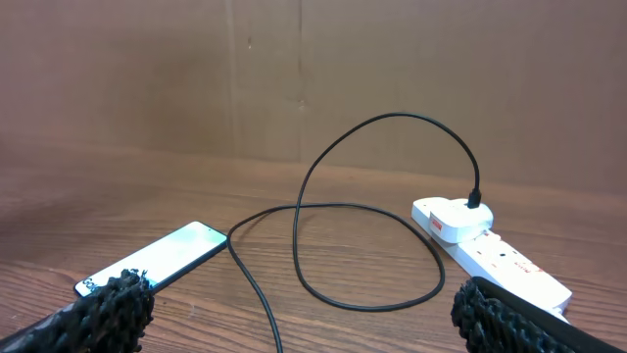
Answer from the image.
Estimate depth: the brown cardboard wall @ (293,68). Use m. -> 0.593 m
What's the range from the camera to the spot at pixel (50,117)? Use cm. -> 76.6 cm
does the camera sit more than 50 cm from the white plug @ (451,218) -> no
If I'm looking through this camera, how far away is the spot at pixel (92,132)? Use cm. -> 75.5 cm
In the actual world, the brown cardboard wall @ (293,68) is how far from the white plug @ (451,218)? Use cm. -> 38.7 cm
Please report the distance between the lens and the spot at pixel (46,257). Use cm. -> 38.8 cm
